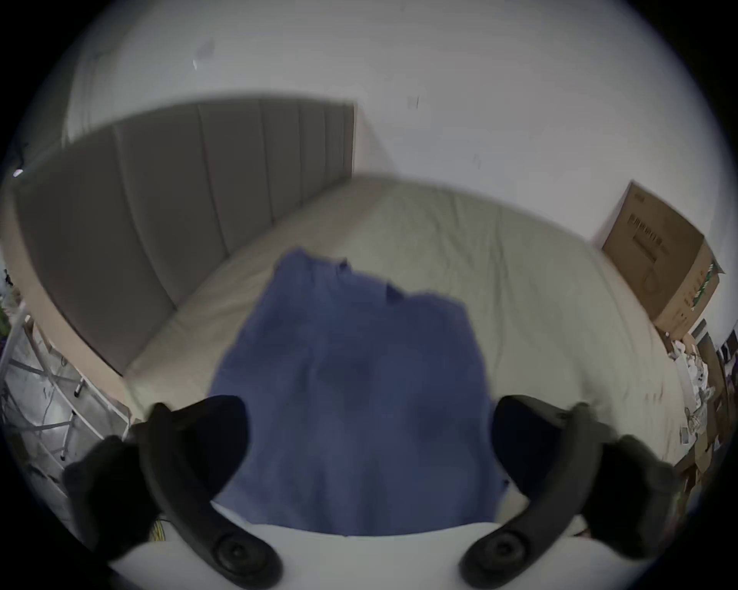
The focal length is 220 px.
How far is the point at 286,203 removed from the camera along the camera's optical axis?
0.512 metres

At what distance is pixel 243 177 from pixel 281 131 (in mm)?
161

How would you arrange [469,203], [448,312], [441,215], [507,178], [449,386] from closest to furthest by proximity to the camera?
[449,386], [448,312], [441,215], [469,203], [507,178]

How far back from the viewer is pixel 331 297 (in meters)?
0.288

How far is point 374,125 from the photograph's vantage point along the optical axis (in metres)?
0.814

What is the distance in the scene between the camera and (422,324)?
0.881 ft

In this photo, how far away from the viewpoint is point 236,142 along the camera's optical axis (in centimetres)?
29.3

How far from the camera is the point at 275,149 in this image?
1.313ft

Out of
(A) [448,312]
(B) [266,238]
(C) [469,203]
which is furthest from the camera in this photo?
(C) [469,203]

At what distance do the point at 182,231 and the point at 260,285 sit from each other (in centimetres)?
17.0

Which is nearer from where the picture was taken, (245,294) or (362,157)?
(245,294)

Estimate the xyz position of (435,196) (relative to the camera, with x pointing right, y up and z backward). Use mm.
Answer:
(215, 325, -647)

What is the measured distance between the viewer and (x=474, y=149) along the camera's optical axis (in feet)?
2.520

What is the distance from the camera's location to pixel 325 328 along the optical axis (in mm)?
254

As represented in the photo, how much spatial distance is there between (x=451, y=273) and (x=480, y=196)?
585 millimetres

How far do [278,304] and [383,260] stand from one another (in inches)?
7.55

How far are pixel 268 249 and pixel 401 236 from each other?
26.6cm

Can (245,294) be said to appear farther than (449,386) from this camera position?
Yes

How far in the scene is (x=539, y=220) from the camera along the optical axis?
0.682m

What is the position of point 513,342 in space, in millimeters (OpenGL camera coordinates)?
(208, -68, -268)

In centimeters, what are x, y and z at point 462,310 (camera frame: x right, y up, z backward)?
(13.4, -2.2, -29.7)

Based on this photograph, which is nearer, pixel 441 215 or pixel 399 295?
pixel 399 295

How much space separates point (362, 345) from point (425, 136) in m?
0.988
